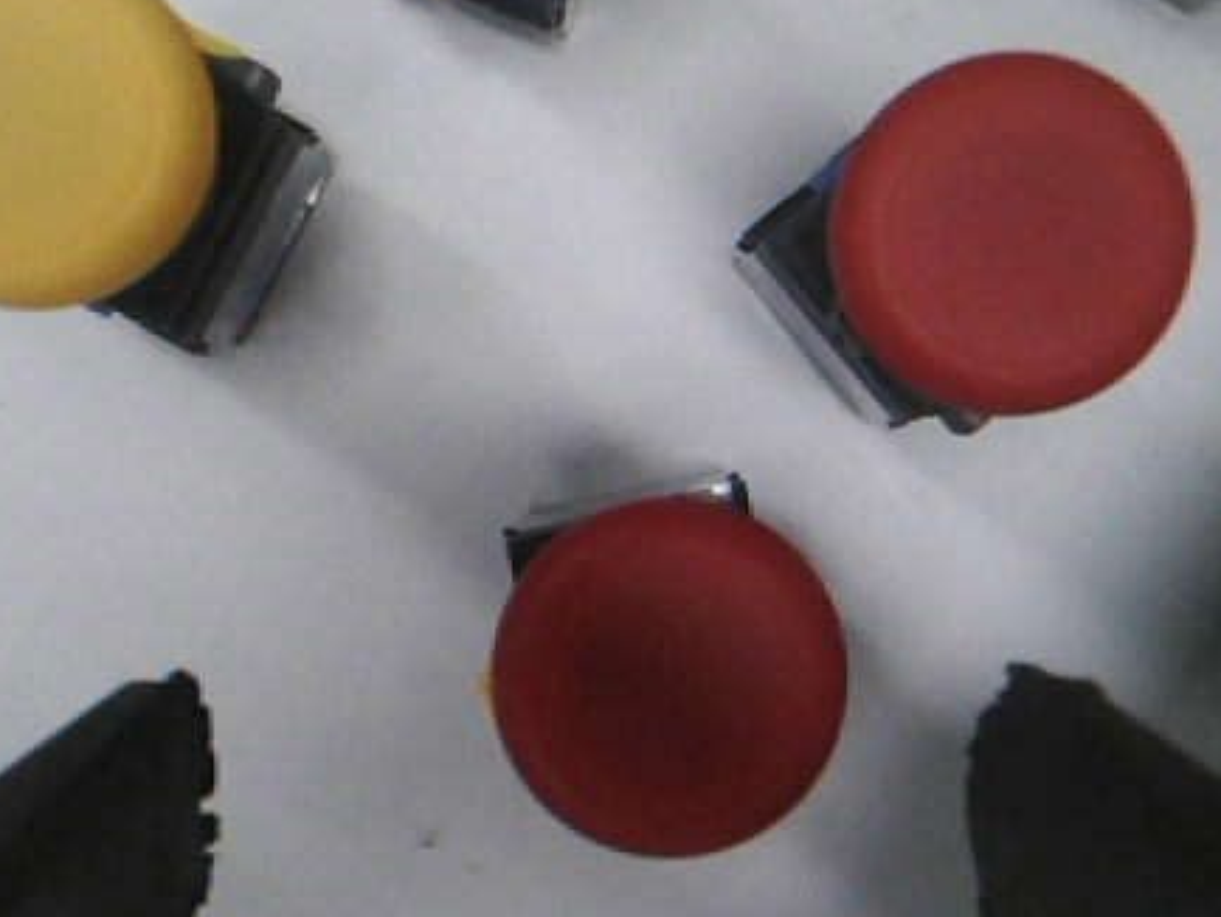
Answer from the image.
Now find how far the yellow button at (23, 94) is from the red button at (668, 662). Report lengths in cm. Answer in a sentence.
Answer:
The straight-line distance between the red button at (668, 662) and the yellow button at (23, 94) is 8.9 cm.
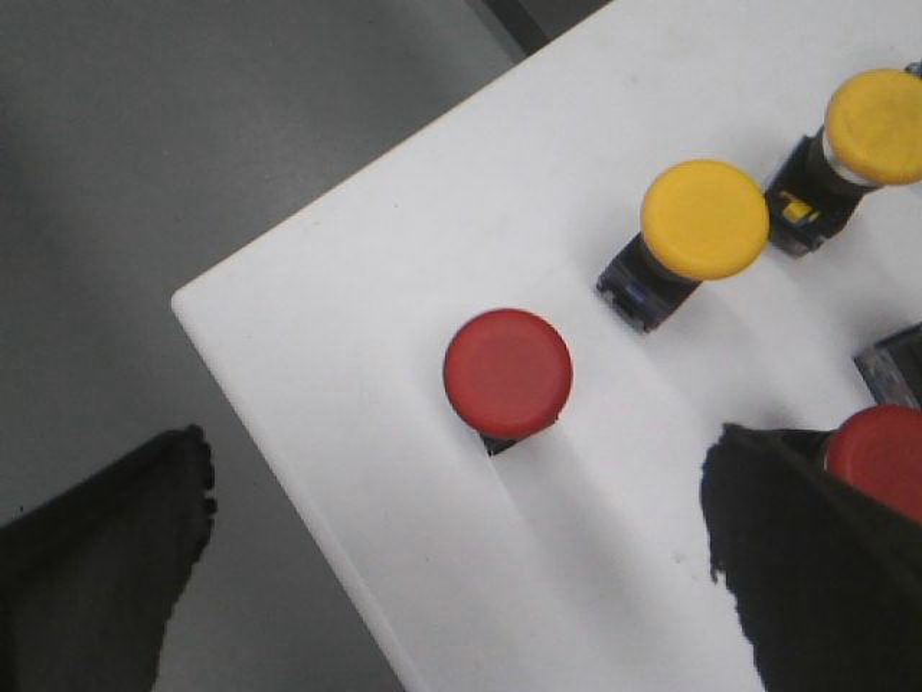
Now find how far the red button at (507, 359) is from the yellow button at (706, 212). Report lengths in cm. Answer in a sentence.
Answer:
The straight-line distance between the yellow button at (706, 212) and the red button at (507, 359) is 7.6 cm.
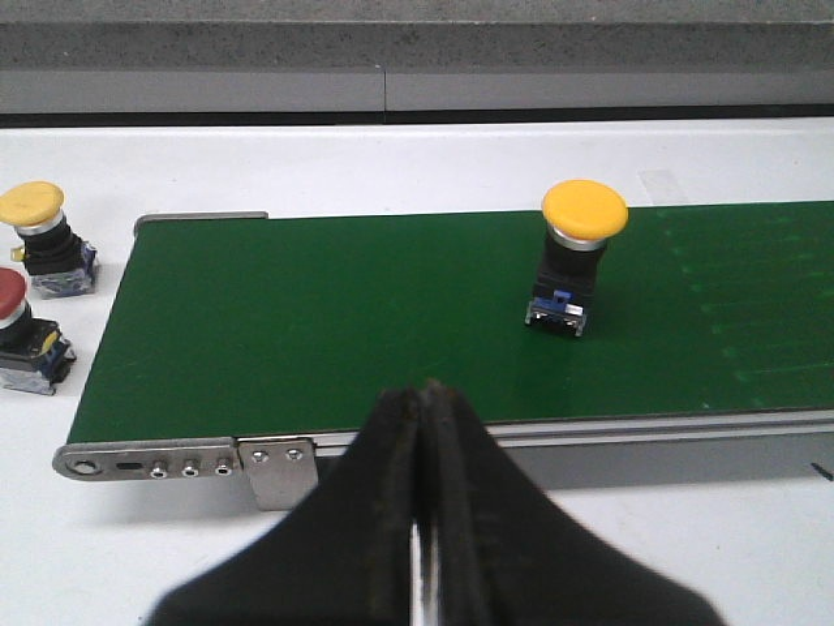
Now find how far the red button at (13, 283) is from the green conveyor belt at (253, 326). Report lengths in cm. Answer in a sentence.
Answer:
The straight-line distance between the green conveyor belt at (253, 326) and the red button at (13, 283) is 13.1 cm.
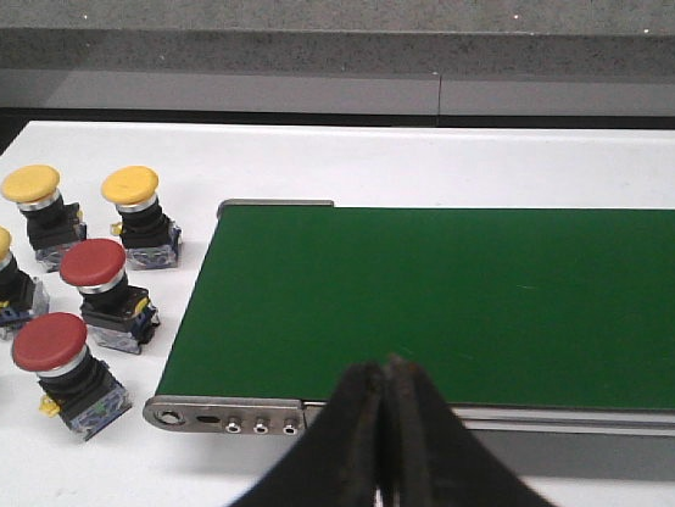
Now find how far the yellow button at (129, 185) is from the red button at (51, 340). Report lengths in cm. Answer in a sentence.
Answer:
The straight-line distance between the red button at (51, 340) and the yellow button at (129, 185) is 13.1 cm.
